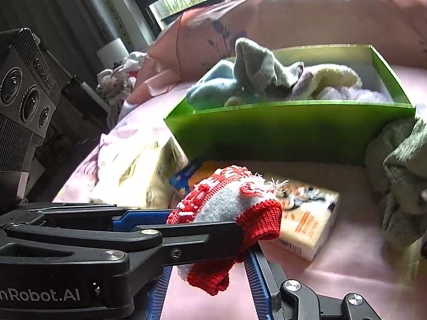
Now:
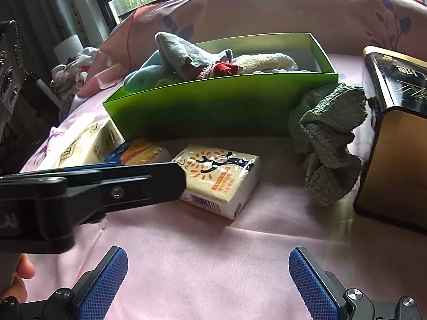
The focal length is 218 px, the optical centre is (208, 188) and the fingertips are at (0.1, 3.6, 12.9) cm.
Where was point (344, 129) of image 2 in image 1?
[425, 176]
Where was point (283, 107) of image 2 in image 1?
[362, 136]
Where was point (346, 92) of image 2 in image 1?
out of view
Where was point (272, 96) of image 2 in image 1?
[351, 124]
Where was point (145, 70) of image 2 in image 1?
[211, 84]
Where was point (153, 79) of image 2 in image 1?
[221, 96]
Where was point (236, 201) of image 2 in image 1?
[318, 244]
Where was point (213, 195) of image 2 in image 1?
[297, 238]
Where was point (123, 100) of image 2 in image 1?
[187, 118]
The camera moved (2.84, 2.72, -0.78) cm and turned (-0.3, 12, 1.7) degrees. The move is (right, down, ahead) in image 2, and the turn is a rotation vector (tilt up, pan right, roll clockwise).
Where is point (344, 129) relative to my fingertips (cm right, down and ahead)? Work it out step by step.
Match in image 1: (425, 176)
Lens distortion: too large to triangulate
Depth: about 12.2 cm
Right of the camera: about 9.2 cm
Down from the camera: about -4.0 cm
From the fingertips = (right, down, depth) - fingertips = (9.2, -4.0, 12.2) - (0.1, 3.6, 12.9) = (9.1, -7.6, -0.7) cm
Between the fingers? no
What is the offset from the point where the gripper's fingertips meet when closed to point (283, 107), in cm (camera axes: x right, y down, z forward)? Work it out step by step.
Match in image 1: (362, 136)
Lens distortion: large, but it has little effect on this depth
With the camera's turn undone = (362, 136) rotated by (0.3, -12, -1.7) degrees = (300, 137)
Disparity in y = 137 - 107 = 30 px
Pixels from centre = 137 - 188 = -51 px
Depth = (focal length * move down - pixels from centre * move ahead) / disparity = (218 * 2.72 - (-51) * (-0.78)) / 30 = (592.96 - 39.78) / 30 = 553.18 / 30 = 18.4 cm
Right of the camera: about 7.0 cm
Down from the camera: about -7.5 cm
From the fingertips = (right, down, depth) - fingertips = (7.0, -7.5, 18.4) - (0.1, 3.6, 12.9) = (6.9, -11.1, 5.5) cm
Between the fingers? no
